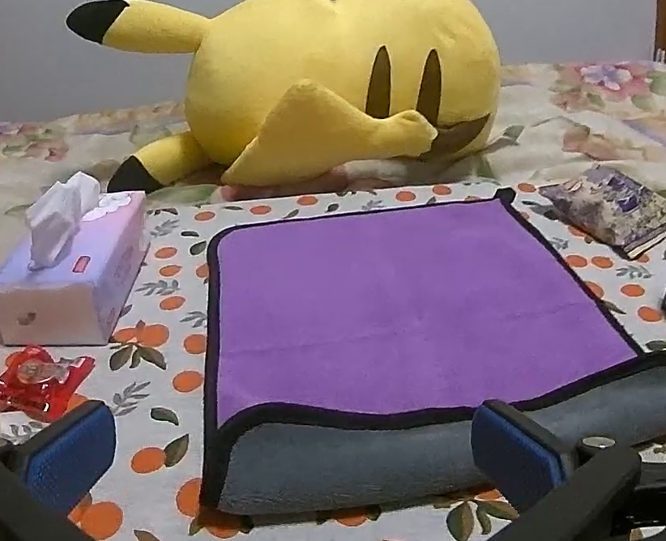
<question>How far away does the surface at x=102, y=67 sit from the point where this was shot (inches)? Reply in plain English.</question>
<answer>The camera sees the surface at x=102, y=67 at a depth of 63.9 in.</answer>
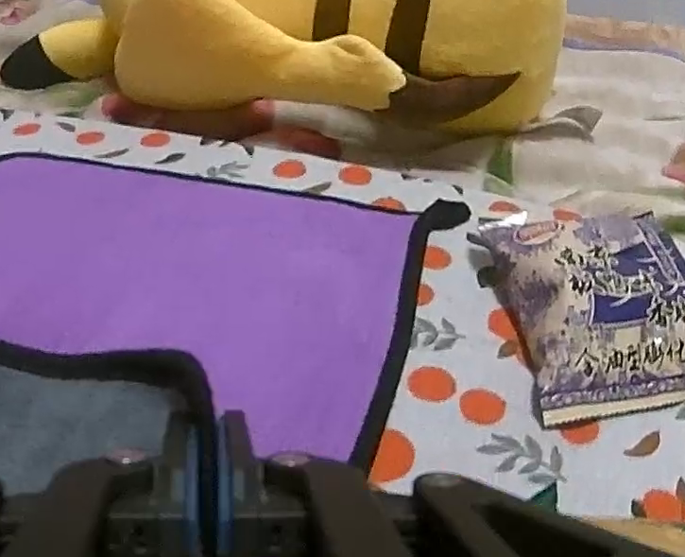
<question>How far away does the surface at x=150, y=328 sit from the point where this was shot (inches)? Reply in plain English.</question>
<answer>The camera sees the surface at x=150, y=328 at a depth of 12.2 in.</answer>
